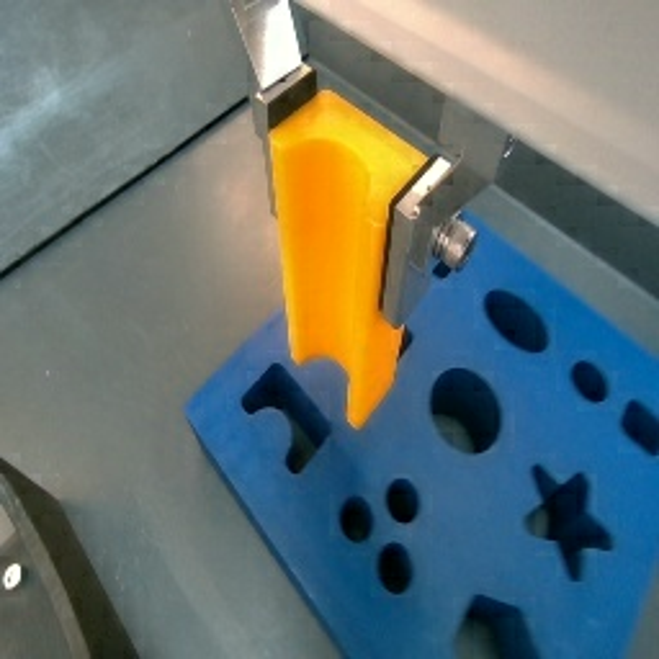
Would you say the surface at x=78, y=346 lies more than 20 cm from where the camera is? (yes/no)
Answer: yes
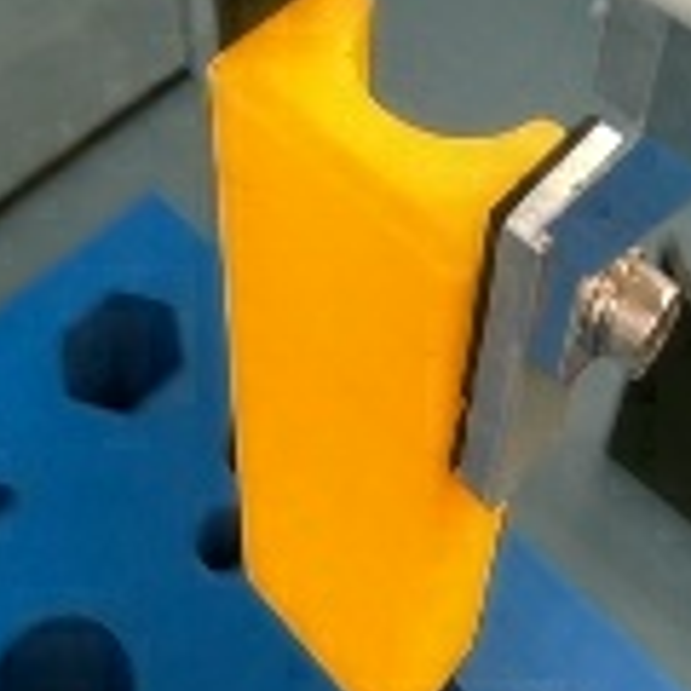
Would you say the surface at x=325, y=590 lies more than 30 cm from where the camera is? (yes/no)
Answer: no
